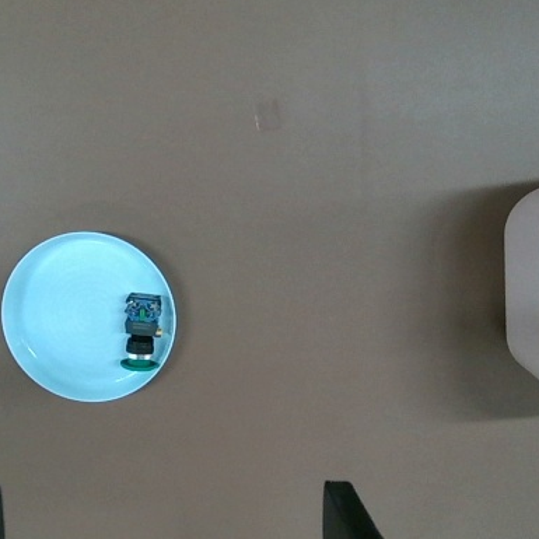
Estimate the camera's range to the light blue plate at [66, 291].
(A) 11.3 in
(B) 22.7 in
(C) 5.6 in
(B) 22.7 in
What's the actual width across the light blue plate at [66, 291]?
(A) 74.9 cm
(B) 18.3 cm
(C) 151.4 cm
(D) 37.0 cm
(B) 18.3 cm
